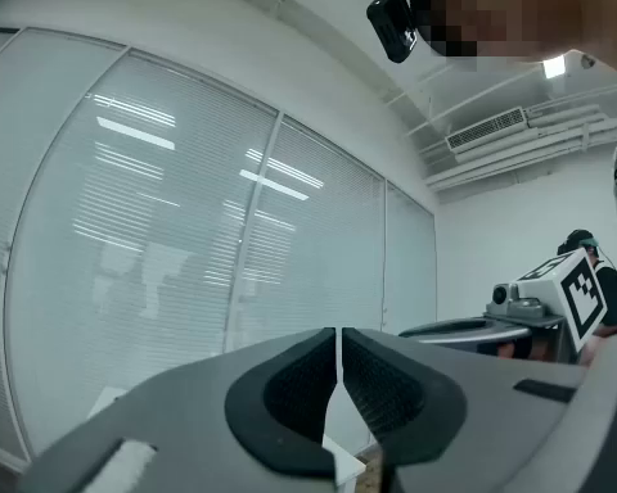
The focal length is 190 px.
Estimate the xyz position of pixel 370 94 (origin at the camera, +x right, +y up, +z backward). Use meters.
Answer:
(0.715, 1.848, -1.878)

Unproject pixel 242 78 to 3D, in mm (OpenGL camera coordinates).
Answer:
(-482, 1128, -1041)

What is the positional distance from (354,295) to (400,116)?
2430mm

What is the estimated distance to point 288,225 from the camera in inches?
44.65

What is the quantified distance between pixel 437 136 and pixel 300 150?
221.1 cm

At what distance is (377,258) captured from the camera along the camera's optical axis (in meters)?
1.501

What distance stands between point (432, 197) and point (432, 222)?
0.413 meters

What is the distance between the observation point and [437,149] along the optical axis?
88.12 inches

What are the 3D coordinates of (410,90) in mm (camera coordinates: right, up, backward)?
(1117, 1774, -1623)

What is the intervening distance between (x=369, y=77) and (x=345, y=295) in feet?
7.952

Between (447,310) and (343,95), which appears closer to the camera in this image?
(343,95)

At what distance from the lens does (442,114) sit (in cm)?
163.3

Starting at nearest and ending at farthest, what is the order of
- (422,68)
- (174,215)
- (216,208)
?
(174,215) → (216,208) → (422,68)

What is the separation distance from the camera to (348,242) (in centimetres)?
136.3

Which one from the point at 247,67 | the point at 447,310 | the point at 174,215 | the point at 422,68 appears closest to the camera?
the point at 174,215

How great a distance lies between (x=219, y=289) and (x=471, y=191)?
3002 mm

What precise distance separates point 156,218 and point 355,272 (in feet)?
4.017

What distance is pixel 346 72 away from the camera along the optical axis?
168.9 centimetres

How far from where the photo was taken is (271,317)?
1006 millimetres

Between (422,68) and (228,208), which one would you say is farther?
(422,68)

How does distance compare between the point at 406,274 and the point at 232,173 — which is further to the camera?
the point at 406,274

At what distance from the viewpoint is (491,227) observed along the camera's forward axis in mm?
1751

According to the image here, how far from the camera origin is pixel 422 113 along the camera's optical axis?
184.3 cm
